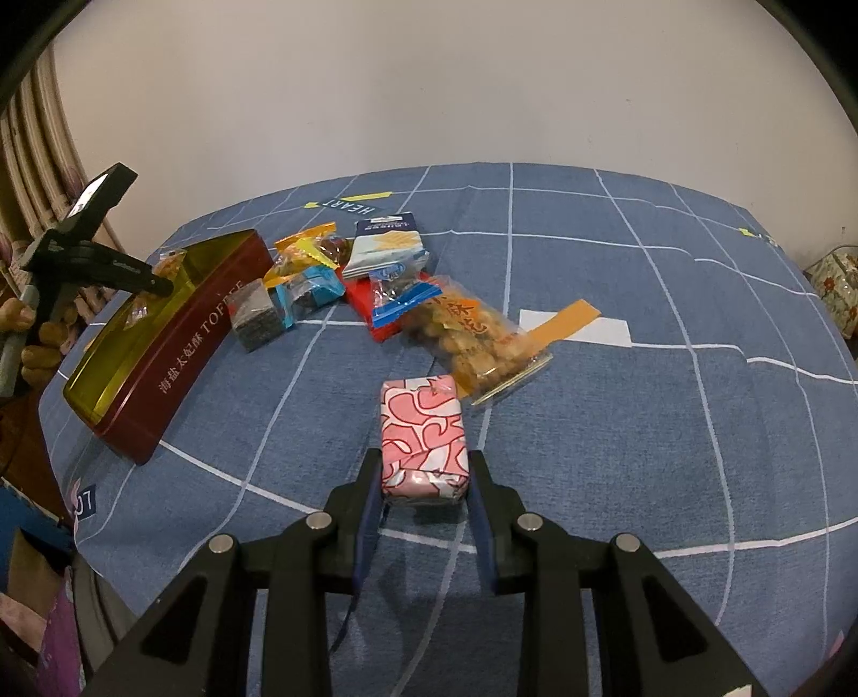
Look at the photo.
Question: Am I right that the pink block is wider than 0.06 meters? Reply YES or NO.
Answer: NO.

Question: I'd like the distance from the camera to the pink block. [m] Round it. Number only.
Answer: 0.11

